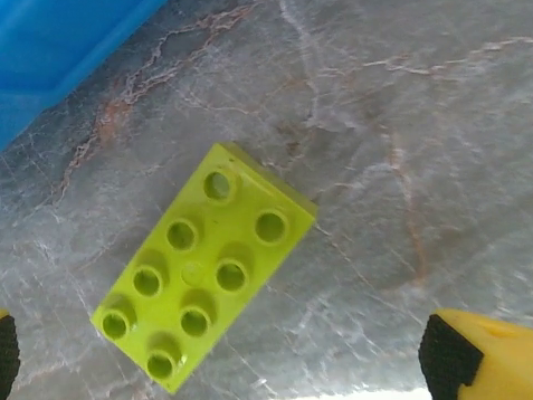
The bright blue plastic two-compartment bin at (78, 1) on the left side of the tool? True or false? True.
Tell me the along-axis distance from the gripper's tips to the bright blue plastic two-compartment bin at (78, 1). Looking down the gripper's axis, the fingertips are behind the bright blue plastic two-compartment bin at (78, 1) by 0.028m.
